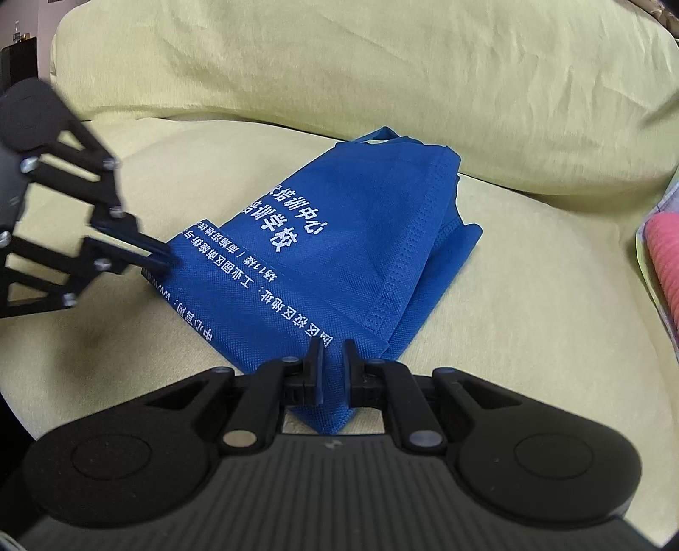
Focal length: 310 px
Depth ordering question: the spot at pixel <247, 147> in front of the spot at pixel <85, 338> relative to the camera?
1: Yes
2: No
2
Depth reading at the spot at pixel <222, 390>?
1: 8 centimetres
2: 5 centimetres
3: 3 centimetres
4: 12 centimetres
1
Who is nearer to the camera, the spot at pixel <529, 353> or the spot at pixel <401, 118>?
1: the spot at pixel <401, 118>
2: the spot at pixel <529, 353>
2
